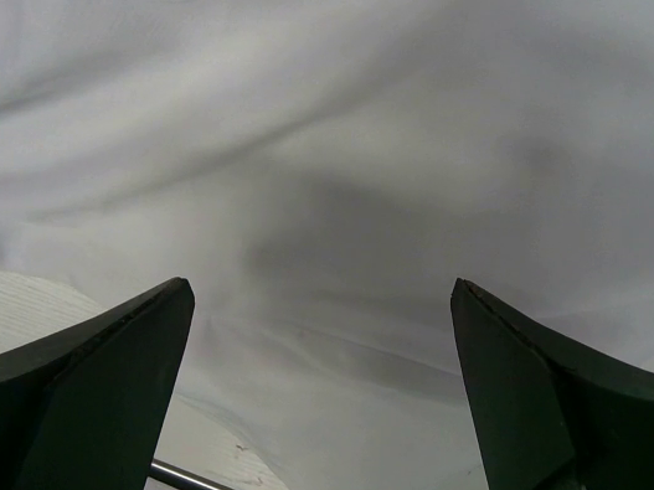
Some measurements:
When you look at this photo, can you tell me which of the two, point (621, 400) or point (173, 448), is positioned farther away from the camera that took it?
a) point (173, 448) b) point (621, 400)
a
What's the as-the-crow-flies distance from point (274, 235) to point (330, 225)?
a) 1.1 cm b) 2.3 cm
b
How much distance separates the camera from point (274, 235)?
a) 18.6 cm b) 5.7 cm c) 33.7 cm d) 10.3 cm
a
